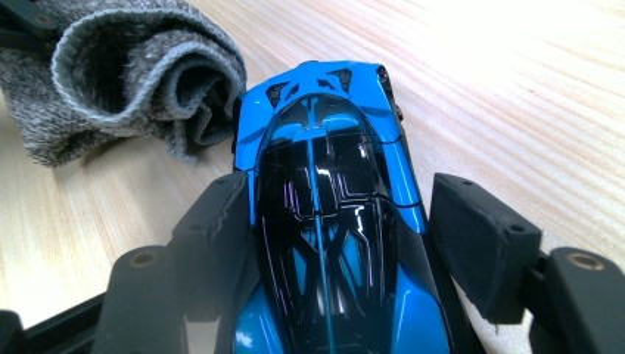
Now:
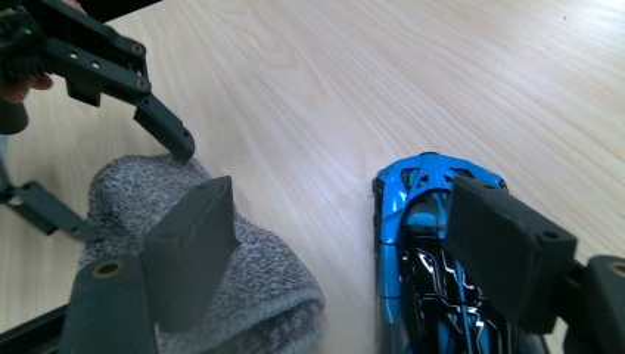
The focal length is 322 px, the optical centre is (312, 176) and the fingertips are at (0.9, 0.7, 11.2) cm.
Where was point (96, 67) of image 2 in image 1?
out of view
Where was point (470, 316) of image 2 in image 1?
[329, 228]
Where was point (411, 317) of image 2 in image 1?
[262, 249]
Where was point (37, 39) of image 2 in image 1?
out of view
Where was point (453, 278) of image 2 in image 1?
[306, 183]
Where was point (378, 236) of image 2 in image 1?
[233, 164]
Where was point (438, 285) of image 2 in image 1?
[290, 198]
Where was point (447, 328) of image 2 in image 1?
[302, 251]
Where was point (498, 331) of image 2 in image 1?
[368, 240]
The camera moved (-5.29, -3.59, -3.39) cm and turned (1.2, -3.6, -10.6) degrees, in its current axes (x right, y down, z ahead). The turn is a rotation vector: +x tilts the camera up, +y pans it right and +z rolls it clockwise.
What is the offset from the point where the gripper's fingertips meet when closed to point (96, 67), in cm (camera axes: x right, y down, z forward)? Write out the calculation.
In image 1: out of view, so can't triangulate
Depth by eye ≈ 16.8 cm
Right of the camera ≈ -11.4 cm
Down from the camera ≈ -5.8 cm
From the fingertips = (right, down, depth) − fingertips = (-11.4, -5.8, 16.8) − (0.9, 0.7, 11.2) = (-12.3, -6.5, 5.6) cm
Between the fingers? no
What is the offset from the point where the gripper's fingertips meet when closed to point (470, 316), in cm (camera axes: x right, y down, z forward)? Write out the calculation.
In image 1: (329, 228)
Lens distortion: small
Without the rotation = (329, 228) rotated by (-1.2, 3.6, 10.6) degrees = (339, 239)
Shift in x = 339 − 470 = -131 px
Pixels from centre = 339 − 312 = 27 px
Depth = (focal length × move right − pixels from centre × move ahead) ÷ shift = (322 × (-5.29) − 27 × (-3.39)) ÷ (-131) = (-1703.38 − (-91.53)) ÷ (-131) = -1611.85 ÷ (-131) = 12.3 cm
Right of the camera = (x − centre x) × depth ÷ focal length = (470 − 312) × 12.3 ÷ 322 = 6.0 cm
Down from the camera = (y − centre y) × depth ÷ focal length = (316 − 176) × 12.3 ÷ 322 = 5.3 cm
From the fingertips = (right, down, depth) − fingertips = (6.0, 5.3, 12.3) − (0.9, 0.7, 11.2) = (5.1, 4.6, 1.1) cm
Between the fingers? no
